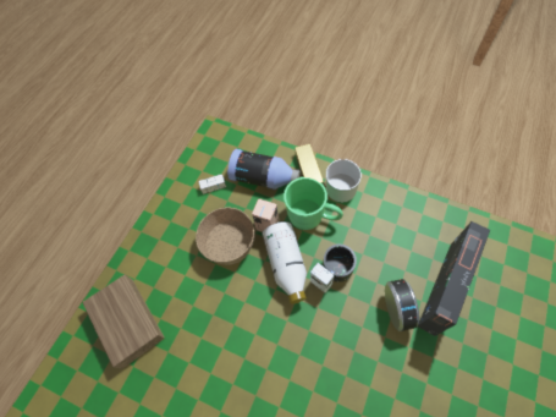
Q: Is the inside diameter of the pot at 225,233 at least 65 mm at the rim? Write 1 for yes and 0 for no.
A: 1
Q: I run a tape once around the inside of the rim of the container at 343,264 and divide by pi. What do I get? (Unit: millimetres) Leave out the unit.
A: 53
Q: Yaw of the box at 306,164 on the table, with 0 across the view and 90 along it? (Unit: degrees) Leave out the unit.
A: 76
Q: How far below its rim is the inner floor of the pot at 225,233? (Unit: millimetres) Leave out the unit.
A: 46
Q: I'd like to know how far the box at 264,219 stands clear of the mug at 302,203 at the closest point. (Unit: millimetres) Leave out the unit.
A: 16
